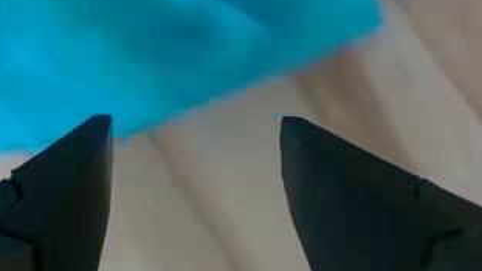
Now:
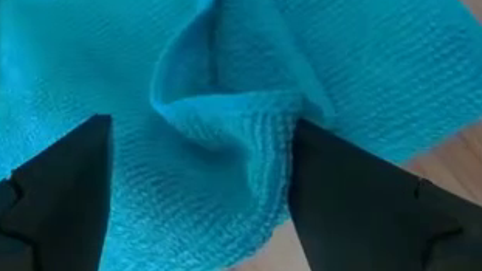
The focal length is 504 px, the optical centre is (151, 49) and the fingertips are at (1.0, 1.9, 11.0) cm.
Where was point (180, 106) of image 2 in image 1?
[159, 6]
